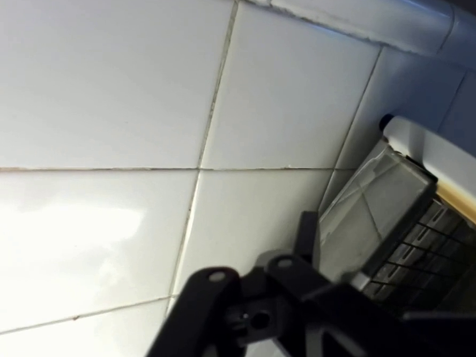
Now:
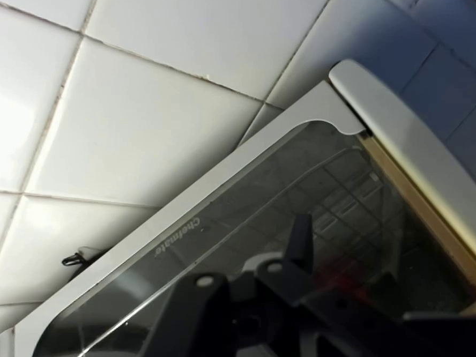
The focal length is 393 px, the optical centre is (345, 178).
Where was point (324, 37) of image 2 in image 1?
[372, 102]
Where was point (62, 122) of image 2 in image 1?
[192, 235]
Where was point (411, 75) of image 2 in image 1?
[448, 103]
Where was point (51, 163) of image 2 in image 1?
[188, 268]
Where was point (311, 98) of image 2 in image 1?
[374, 154]
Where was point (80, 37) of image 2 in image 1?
[198, 171]
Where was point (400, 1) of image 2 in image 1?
[428, 52]
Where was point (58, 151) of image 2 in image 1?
[191, 257]
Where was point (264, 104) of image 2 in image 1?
[334, 170]
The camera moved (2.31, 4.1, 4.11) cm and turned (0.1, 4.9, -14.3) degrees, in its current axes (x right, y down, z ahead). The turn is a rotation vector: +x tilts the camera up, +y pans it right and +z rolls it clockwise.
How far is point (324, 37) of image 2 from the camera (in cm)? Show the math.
Same point in image 1: (372, 102)
Lens distortion: small
Without the rotation = (372, 102) rotated by (-0.1, -4.9, 14.3) degrees = (356, 108)
Parallax in y = 108 - 37 = 71 px
Pixels from centre = 108 - 178 = -70 px
Depth = (focal length × move down - pixels from centre × move ahead) / parallax = (393 × 4.1 - (-70) × 4.11) / 71 = (1611.3 - (-287.7)) / 71 = 1899 / 71 = 26.7 cm
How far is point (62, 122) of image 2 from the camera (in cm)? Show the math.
Same point in image 1: (192, 235)
Lens distortion: small
Without the rotation = (192, 235) rotated by (-0.1, -4.9, 14.3) degrees = (142, 193)
Parallax in x = 142 - 62 = 80 px
Pixels from centre = 142 - 345 = -203 px
Depth = (focal length × move right - pixels from centre × move ahead) / parallax = (393 × 2.31 - (-203) × 4.11) / 80 = (907.83 - (-834.33)) / 80 = 1742.16 / 80 = 21.8 cm
